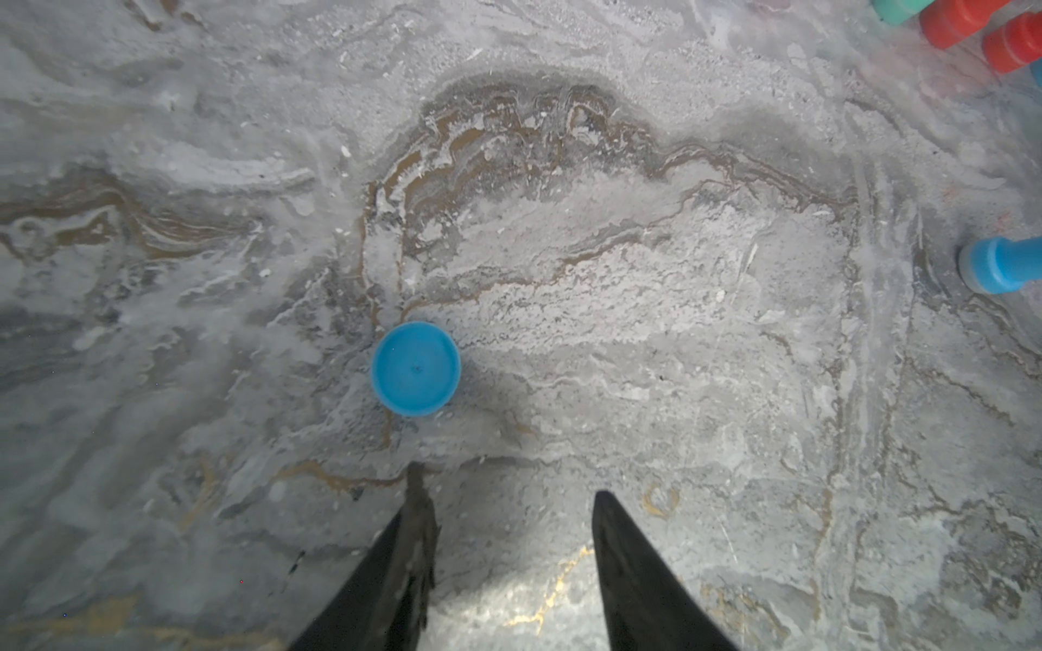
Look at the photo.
**Question:** What's the distance to the loose blue cap located at (415, 369) from the camera position, in centimeters?
**Answer:** approx. 11 cm

**Question:** If I'm looking through this camera, how far away is the table located at (677, 338), in centimeters?
**Answer:** approx. 14 cm

**Question:** 1.6 cm wide hole, the loose blue cap located at (415, 369) pass or not
**Answer:** nope

